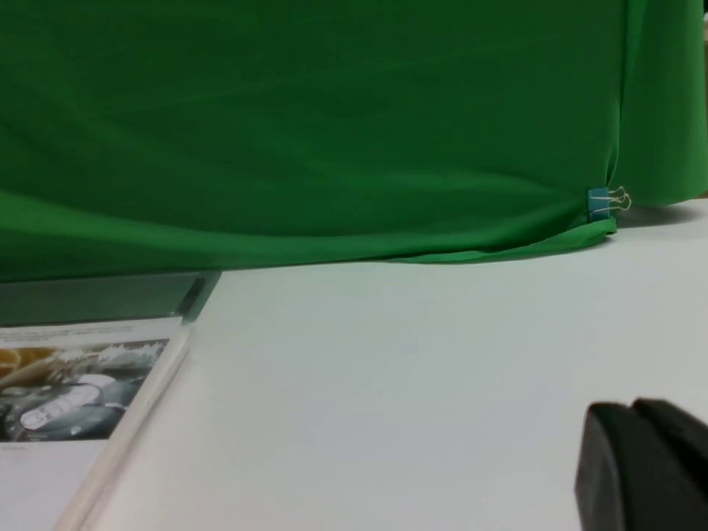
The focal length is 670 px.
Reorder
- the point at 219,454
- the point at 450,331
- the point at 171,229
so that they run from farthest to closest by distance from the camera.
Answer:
the point at 171,229
the point at 450,331
the point at 219,454

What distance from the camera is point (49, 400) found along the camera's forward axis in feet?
1.440

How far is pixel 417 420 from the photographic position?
413 mm

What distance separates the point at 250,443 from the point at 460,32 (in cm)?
35.0

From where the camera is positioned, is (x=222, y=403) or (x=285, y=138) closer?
(x=222, y=403)

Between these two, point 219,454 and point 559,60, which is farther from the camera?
point 559,60

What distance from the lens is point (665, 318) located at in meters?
0.501

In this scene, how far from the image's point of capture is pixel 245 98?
556 mm

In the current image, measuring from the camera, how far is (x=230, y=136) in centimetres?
57.3

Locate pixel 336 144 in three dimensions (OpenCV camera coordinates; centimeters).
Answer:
(-1.5, -10.5, 57.9)

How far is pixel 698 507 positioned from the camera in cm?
8.3

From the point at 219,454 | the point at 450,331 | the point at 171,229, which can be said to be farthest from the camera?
the point at 171,229

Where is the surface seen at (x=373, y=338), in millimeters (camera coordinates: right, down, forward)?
(15, 55, 503)

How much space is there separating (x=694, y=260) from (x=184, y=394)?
44.6 centimetres

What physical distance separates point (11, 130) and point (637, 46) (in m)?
0.523

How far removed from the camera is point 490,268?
59.4cm

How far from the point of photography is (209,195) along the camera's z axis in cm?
60.1

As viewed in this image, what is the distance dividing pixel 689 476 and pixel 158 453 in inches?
14.05

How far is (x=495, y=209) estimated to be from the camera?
2.009ft

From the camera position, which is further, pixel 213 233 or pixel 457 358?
pixel 213 233

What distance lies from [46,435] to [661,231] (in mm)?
555

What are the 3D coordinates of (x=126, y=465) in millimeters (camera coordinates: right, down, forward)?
(-132, 116, 391)

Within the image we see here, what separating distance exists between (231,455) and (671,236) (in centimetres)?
46.6
